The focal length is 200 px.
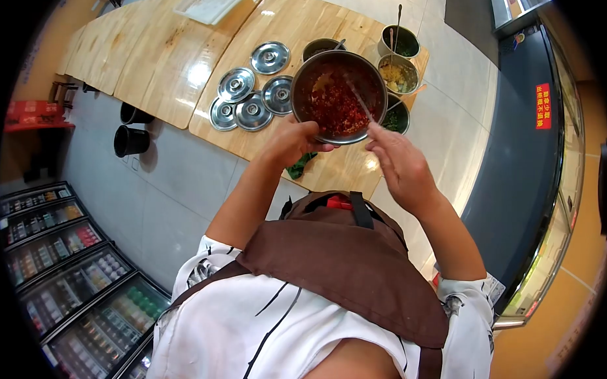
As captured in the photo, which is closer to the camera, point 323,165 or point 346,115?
point 346,115

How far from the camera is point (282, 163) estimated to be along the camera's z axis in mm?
314

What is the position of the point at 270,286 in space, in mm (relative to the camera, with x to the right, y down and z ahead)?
(-30, 88, 168)

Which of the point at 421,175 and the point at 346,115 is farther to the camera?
the point at 346,115

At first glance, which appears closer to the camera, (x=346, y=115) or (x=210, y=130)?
(x=346, y=115)

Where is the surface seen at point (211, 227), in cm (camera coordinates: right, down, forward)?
(-15.1, 6.3, 30.5)

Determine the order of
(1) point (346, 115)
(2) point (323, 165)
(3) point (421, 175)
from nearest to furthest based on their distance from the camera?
(3) point (421, 175) < (1) point (346, 115) < (2) point (323, 165)

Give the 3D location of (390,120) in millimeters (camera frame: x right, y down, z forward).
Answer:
(310, -248, 649)

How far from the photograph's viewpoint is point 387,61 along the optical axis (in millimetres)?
572

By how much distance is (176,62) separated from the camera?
69.0 centimetres

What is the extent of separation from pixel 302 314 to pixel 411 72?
78.1cm

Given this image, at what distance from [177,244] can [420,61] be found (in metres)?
1.720

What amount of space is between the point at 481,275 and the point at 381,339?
251 millimetres

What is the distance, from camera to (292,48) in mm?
658

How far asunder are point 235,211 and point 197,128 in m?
0.609

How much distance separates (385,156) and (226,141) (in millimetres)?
639

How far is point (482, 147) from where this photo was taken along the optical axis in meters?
1.251

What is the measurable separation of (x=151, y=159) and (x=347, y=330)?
69.48 inches

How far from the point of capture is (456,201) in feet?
4.218

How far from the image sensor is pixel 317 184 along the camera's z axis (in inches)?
28.41

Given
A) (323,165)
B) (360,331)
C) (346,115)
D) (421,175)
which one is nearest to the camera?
(360,331)

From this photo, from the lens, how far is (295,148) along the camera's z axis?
0.306m

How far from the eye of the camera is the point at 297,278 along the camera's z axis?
0.590 ft
